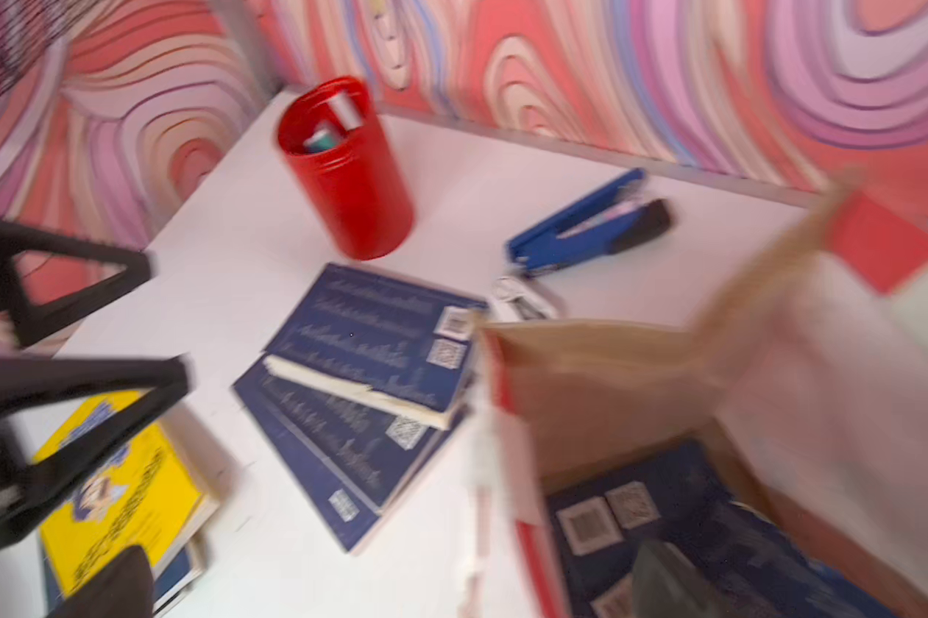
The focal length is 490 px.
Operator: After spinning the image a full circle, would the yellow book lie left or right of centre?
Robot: Left.
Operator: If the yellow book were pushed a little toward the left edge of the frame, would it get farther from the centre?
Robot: Yes.
